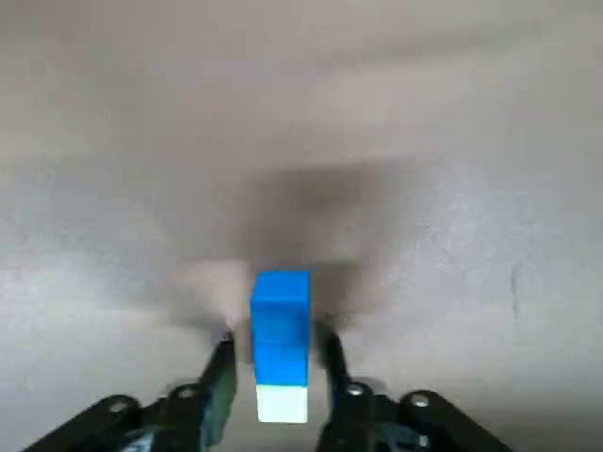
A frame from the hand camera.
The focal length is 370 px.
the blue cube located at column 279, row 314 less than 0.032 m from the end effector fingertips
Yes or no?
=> no
